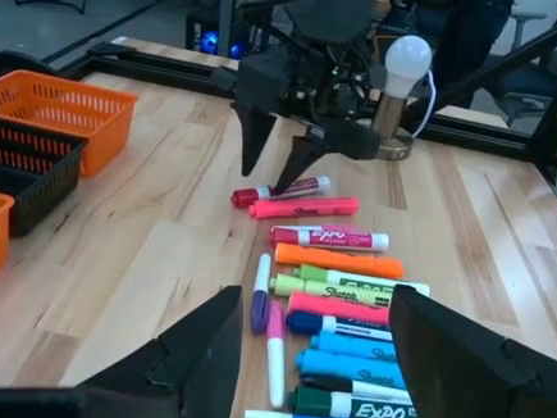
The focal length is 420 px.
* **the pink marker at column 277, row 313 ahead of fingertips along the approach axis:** 0.192 meters.
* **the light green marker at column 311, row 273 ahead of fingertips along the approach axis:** 0.235 meters.
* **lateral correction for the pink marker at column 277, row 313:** Left: 0.015 meters.
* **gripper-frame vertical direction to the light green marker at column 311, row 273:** Down.
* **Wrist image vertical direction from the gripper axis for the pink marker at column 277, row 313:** Down.
